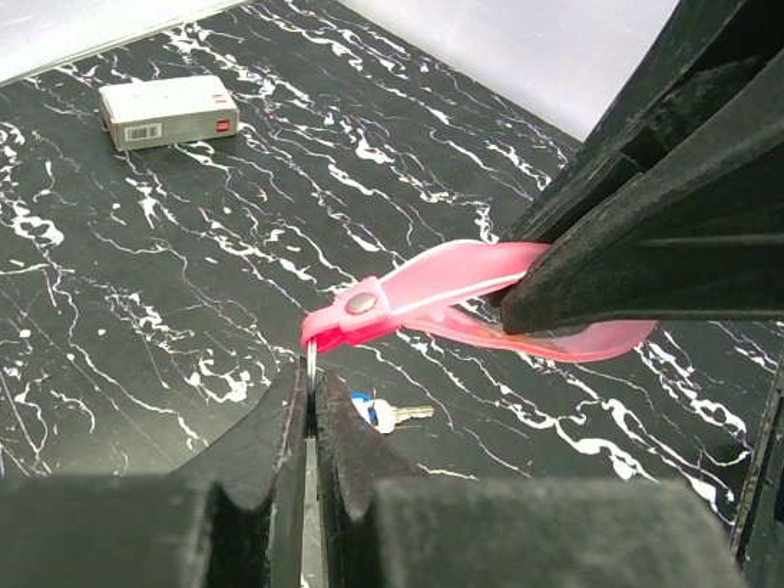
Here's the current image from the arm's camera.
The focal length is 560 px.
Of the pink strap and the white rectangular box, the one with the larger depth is the white rectangular box.
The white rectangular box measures 59 mm across.
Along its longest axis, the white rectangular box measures 116 mm.
